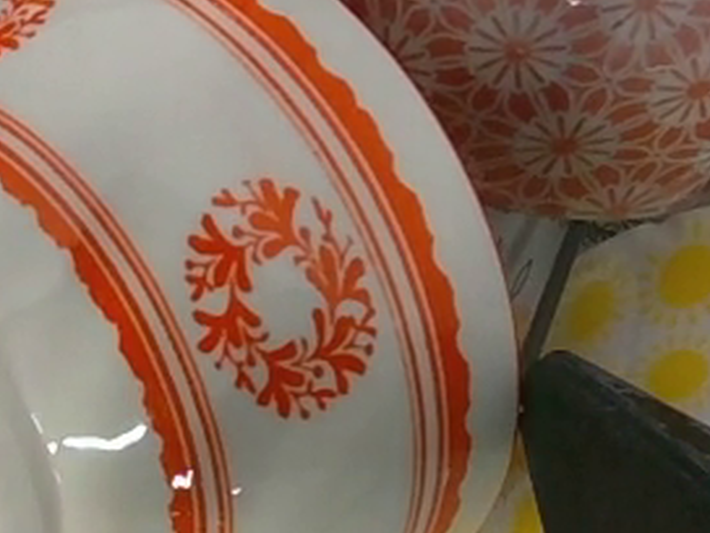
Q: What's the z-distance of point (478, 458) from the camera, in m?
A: 0.149 m
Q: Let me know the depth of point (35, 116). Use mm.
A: 130 mm
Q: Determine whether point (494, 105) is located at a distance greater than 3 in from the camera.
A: yes
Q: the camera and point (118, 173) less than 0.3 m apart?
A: yes
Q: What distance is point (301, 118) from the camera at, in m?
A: 0.131 m
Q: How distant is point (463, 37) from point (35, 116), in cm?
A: 5.6 cm
